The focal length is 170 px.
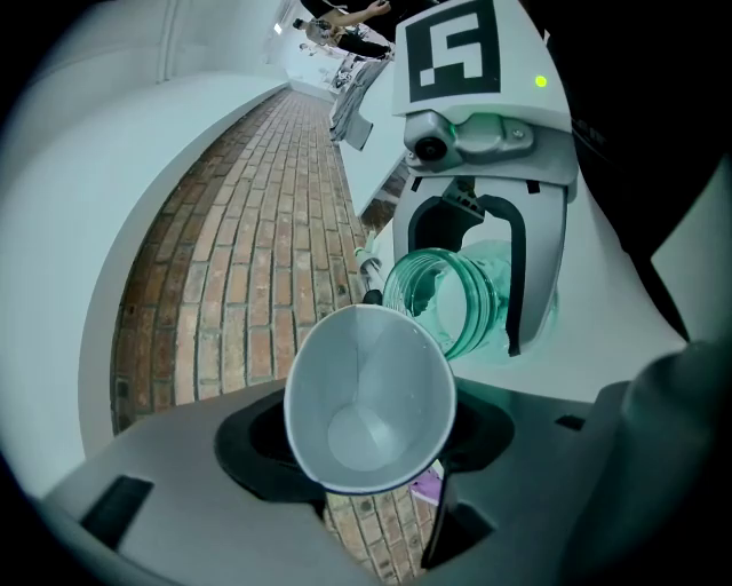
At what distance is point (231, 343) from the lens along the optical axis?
317 millimetres

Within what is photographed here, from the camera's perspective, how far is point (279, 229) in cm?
50.8

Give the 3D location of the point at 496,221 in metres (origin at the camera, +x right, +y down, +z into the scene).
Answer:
(0.219, -0.114, 0.231)

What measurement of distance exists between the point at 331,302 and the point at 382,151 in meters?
0.555

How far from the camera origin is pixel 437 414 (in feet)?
0.250

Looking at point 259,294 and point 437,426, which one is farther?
point 259,294

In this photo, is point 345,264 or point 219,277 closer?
point 219,277

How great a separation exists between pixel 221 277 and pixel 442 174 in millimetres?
490

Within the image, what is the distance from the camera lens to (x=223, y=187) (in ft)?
1.536

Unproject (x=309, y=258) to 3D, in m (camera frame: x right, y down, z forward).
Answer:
(-0.166, -0.101, 0.515)

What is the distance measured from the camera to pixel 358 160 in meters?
0.667

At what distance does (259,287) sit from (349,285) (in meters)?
0.261

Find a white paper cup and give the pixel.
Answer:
[366, 378]

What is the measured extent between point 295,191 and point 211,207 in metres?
0.327

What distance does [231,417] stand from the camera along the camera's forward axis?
50 mm

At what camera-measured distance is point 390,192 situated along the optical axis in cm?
62.2

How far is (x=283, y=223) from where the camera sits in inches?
20.66

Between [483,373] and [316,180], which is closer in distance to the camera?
[483,373]
